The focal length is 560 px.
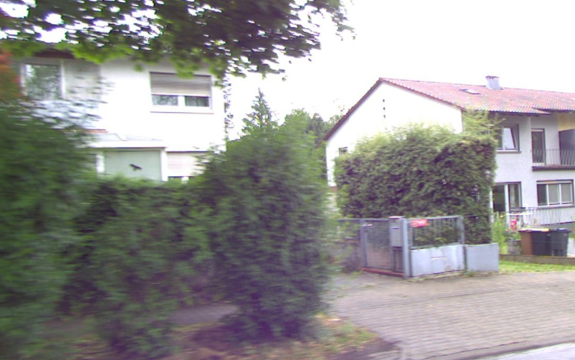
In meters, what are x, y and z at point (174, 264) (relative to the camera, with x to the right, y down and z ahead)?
(-1.09, 0.80, 5.65)

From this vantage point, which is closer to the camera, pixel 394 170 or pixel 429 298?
pixel 429 298

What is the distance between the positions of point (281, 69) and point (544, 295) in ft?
17.8

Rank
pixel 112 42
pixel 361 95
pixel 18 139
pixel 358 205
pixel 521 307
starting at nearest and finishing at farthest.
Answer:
1. pixel 18 139
2. pixel 521 307
3. pixel 112 42
4. pixel 358 205
5. pixel 361 95

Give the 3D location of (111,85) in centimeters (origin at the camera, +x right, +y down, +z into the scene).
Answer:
(-549, -284, 1842)

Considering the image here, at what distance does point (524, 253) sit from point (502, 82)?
23.5m

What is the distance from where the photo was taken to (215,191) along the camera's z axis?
662 centimetres

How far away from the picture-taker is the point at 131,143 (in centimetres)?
1552

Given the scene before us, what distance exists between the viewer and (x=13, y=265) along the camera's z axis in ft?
16.0

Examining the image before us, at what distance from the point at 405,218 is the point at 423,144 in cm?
230

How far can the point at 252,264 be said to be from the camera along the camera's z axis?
5923 mm

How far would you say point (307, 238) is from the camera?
6.21 meters

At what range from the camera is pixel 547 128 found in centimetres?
3083

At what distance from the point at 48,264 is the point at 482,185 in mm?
9032

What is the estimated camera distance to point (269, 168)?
6446 millimetres

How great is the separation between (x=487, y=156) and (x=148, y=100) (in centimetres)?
1154

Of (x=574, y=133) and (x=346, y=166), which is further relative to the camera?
(x=574, y=133)

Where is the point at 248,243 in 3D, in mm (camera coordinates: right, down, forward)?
(-398, 652, 6013)

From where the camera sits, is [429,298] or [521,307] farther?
[429,298]

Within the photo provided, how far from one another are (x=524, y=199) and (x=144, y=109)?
19.5 metres

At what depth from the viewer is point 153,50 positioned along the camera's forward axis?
8397 mm

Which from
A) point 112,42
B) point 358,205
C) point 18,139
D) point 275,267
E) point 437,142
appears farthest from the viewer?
point 358,205

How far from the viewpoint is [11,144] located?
483 cm
